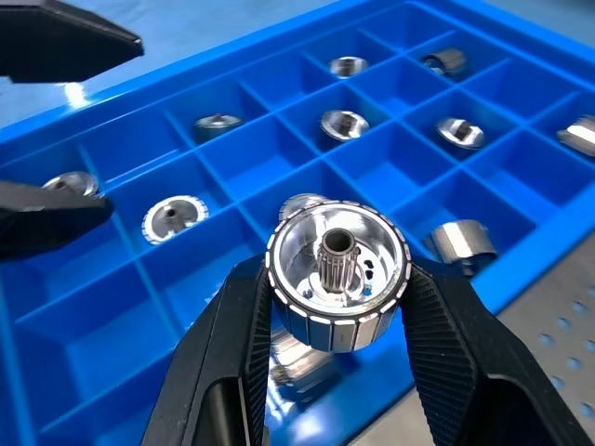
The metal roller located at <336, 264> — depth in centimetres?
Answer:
8.6 cm
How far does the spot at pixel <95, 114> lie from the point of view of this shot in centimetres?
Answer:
20.4 cm
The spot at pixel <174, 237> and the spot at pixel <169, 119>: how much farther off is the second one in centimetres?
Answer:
5.0 cm
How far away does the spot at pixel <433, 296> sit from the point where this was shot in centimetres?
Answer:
7.5 cm
